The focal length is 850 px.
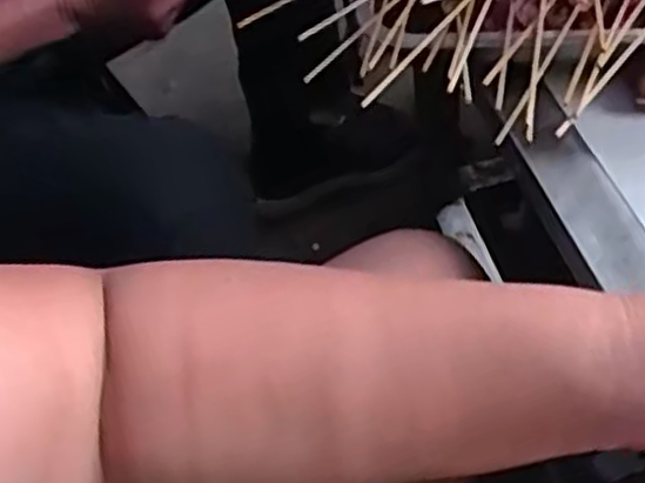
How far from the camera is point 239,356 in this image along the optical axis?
302mm

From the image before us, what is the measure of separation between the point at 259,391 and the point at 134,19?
1.419ft

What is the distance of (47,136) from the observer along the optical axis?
618 mm

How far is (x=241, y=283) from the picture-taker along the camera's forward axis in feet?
1.060

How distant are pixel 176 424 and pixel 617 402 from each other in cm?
14.6

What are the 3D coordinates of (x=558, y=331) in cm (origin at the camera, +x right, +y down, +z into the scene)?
(7.9, 2.9, 28.6)

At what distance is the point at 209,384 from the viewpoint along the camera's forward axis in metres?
0.298

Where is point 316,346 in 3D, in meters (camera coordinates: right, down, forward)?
(-0.002, 0.036, 0.304)

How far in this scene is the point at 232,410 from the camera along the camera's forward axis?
0.972 feet

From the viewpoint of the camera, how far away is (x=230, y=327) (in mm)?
308

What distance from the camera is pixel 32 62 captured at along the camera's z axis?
0.717 meters

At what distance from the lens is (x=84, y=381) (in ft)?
0.987

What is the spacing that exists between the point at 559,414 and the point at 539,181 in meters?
0.208

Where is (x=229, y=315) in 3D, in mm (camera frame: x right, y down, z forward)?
(-33, 26, 311)

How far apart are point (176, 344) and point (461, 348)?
9.9 cm

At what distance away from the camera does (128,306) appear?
1.028ft

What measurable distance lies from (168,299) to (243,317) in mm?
29

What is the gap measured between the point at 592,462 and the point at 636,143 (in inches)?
20.55
